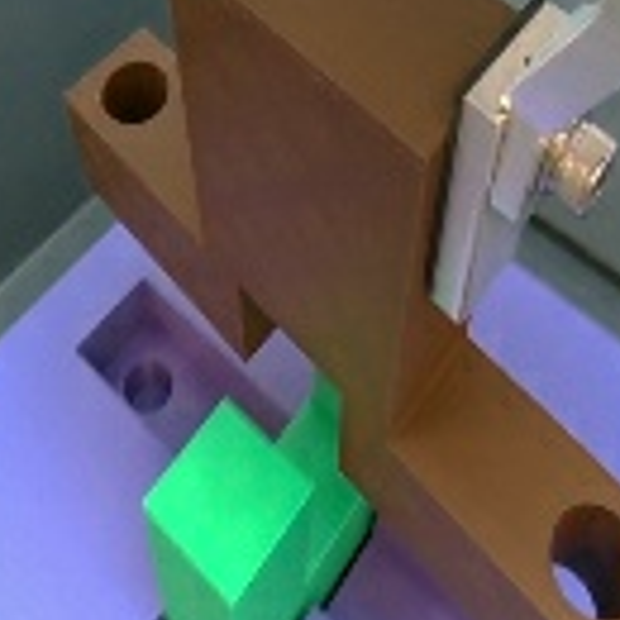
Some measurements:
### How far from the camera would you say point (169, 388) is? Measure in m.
0.293 m

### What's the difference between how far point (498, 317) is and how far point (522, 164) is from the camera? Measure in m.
0.173 m

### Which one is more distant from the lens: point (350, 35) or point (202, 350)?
Point (202, 350)

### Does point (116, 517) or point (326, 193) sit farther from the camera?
Point (116, 517)

